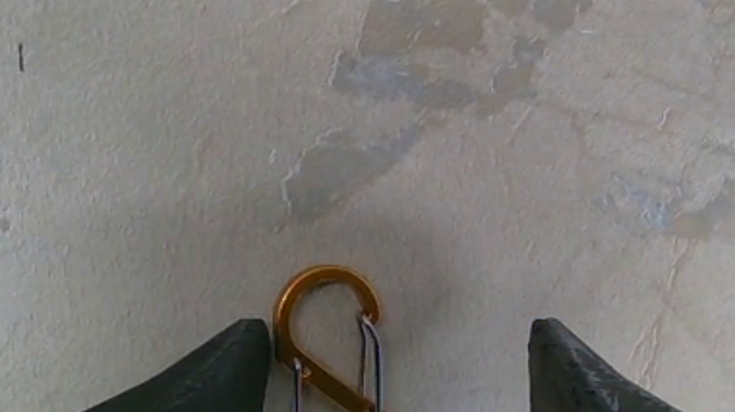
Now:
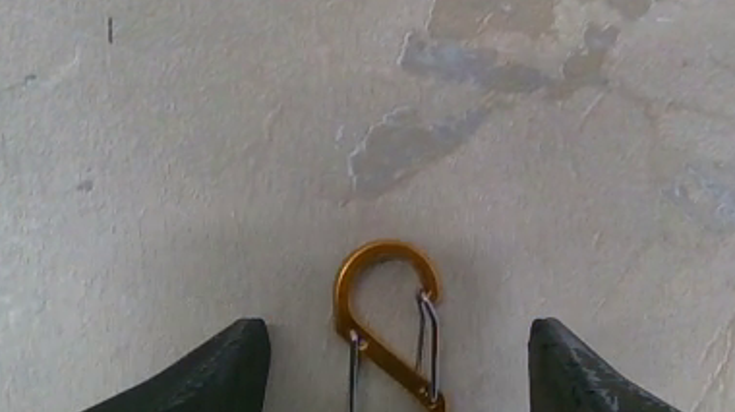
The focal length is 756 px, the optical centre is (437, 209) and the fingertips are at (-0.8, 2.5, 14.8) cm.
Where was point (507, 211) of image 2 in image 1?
[443, 228]
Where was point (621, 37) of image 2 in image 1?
[548, 50]
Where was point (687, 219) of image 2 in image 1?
[614, 226]
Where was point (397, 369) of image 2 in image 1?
[340, 393]
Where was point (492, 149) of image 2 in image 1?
[426, 167]
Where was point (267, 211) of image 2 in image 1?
[200, 241]
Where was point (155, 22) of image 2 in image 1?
[70, 47]
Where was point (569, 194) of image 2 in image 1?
[502, 207]
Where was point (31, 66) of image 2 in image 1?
out of view
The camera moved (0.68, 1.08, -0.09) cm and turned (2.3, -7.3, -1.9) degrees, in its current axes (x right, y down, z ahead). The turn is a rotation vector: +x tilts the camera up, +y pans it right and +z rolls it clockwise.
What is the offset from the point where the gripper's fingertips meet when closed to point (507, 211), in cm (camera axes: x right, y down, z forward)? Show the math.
Same point in image 1: (443, 228)
Lens distortion: small
With the camera's turn undone = (443, 228) rotated by (-2.3, 7.3, 1.9) degrees = (539, 261)
Shift in y = 261 - 211 = 50 px
Pixels from centre = 261 - 209 = 52 px
Depth = (focal length × move down - pixels from centre × move ahead) / shift = (756 × 1.08 - 52 × (-0.09)) / 50 = (816.48 - (-4.68)) / 50 = 821.16 / 50 = 16.4 cm
Right of the camera = (x - centre x) × depth / focal length = (507 - 437) × 16.4 / 756 = 1.5 cm
Down from the camera = (y - centre y) × depth / focal length = (211 - 209) × 16.4 / 756 = 0.0 cm
Offset = (right, down, depth) - fingertips = (1.5, 0.0, 16.4) - (-0.8, 2.5, 14.8) = (2.3, -2.5, 1.6) cm
Between the fingers? no
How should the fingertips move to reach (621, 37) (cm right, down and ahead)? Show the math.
Same point in image 1: (548, 50)
Lens distortion: small
With the camera's turn undone = (548, 50) rotated by (-2.3, 7.3, 1.9) degrees = (652, 83)
Shift in y = 83 - 37 = 46 px
Pixels from centre = 83 - 209 = -126 px
Depth = (focal length × move down - pixels from centre × move ahead) / shift = (756 × 1.08 - (-126) × (-0.09)) / 46 = (816.48 - 11.34) / 46 = 805.14 / 46 = 17.5 cm
Right of the camera = (x - centre x) × depth / focal length = (621 - 437) × 17.5 / 756 = 4.3 cm
Down from the camera = (y - centre y) × depth / focal length = (37 - 209) × 17.5 / 756 = -4.0 cm
Offset = (right, down, depth) - fingertips = (4.3, -4.0, 17.5) - (-0.8, 2.5, 14.8) = (5.1, -6.5, 2.7) cm
Between the fingers? no
